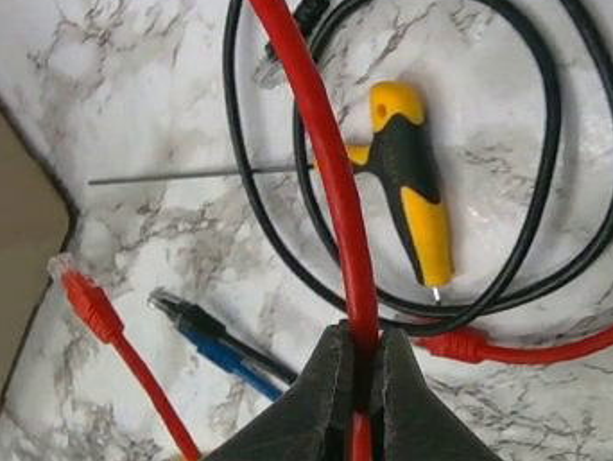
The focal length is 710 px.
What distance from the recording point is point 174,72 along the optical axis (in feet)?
1.15

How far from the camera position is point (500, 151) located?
0.24 m

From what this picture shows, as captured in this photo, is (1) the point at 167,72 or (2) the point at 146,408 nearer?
(1) the point at 167,72

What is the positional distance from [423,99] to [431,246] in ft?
0.18

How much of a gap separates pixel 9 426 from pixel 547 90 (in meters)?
0.64

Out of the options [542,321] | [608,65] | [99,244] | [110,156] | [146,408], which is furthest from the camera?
[146,408]

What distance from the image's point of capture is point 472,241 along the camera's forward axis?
0.26 m

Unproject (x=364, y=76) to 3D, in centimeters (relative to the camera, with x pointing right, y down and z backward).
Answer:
(2.3, -5.9, -26.9)

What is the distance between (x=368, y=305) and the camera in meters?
0.14

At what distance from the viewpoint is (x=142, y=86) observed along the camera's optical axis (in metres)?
0.37

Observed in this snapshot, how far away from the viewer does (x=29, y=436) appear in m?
0.67

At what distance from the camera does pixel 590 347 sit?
0.734ft

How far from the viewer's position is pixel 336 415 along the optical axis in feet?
0.31

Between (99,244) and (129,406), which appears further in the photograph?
(129,406)

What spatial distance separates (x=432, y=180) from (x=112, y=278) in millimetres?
272

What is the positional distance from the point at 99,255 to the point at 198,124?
151 mm

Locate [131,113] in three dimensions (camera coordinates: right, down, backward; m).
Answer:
(-0.091, -0.061, -0.388)

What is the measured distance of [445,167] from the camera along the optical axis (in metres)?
0.26

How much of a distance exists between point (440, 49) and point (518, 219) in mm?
65

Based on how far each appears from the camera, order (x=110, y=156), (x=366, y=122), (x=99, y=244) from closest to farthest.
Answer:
(x=366, y=122), (x=110, y=156), (x=99, y=244)

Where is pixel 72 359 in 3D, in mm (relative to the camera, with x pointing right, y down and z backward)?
(-171, 96, -544)

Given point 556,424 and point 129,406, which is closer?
point 556,424

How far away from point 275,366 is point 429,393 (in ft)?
0.87
